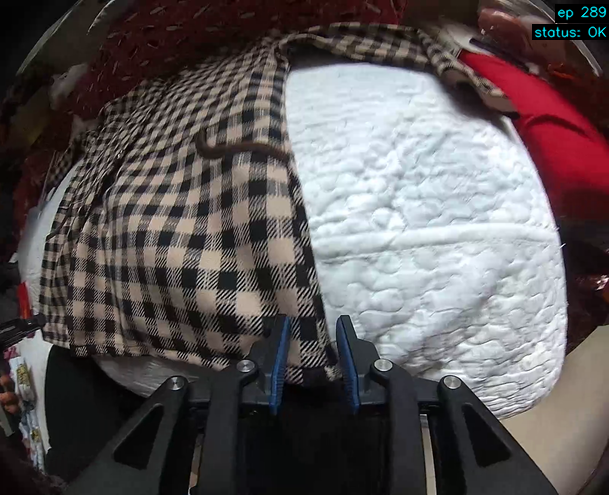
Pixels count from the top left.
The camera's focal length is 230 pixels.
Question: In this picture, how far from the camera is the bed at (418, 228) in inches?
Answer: That's 5.6 inches.

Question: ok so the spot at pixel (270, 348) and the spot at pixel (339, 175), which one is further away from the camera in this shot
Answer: The spot at pixel (339, 175) sits farther back.

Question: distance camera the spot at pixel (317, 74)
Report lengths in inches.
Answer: Maybe 8.6 inches.

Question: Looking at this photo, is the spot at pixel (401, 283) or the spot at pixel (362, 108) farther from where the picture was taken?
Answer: the spot at pixel (362, 108)

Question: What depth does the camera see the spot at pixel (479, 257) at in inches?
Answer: About 5.0 inches from the camera.

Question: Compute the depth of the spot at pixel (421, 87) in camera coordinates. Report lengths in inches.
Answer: It's about 7.3 inches away.

